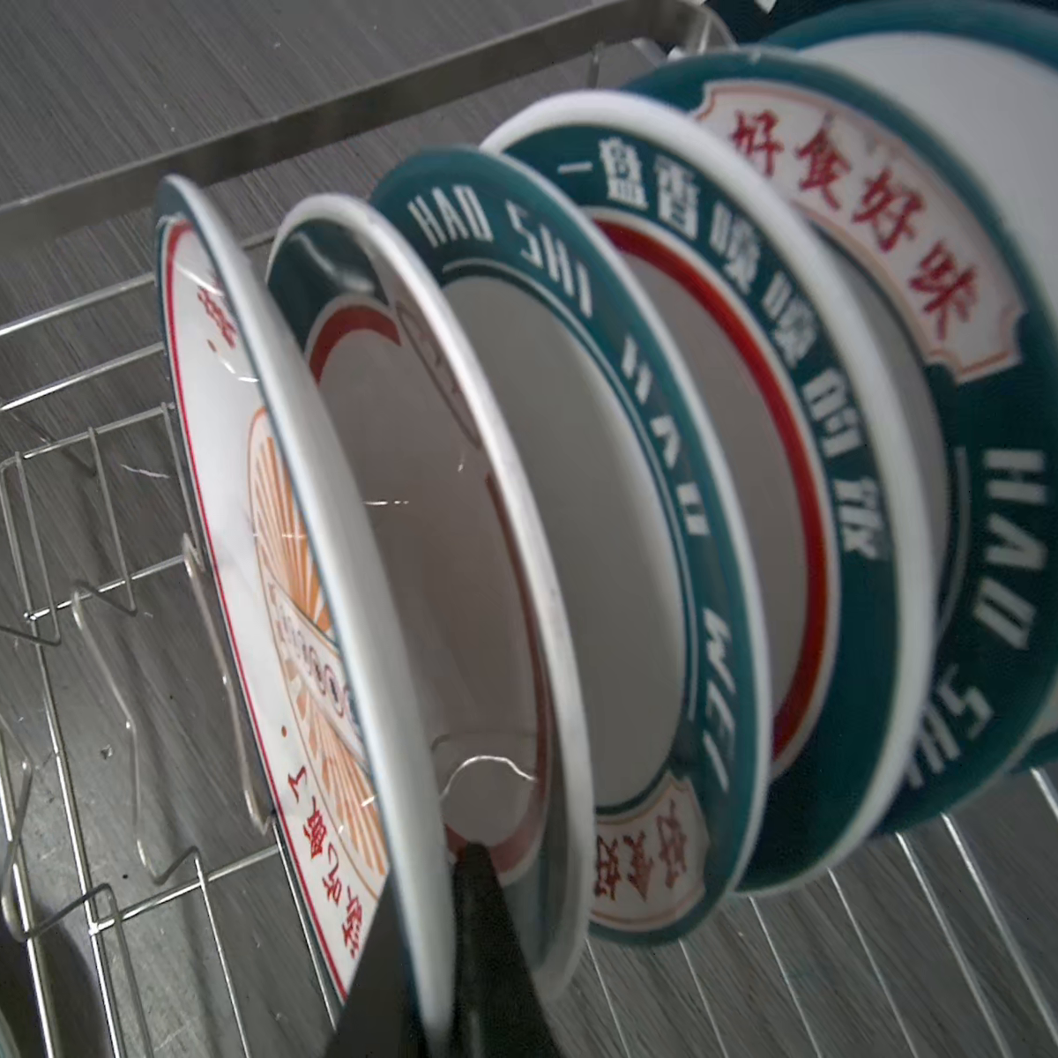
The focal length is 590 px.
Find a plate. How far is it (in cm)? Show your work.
Location: (558, 317)
Endpoints: (496, 155), (720, 897)
Apparent span = √((720 − 496)² + (897 − 155)²) = 775 px
True span ≈ 12.2 cm
Distance = focal length × true span / apparent span = 590 × 12.2 / 775 = 9.3 cm
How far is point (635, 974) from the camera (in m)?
0.23
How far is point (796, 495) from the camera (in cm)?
9.2
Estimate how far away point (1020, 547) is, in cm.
9.1
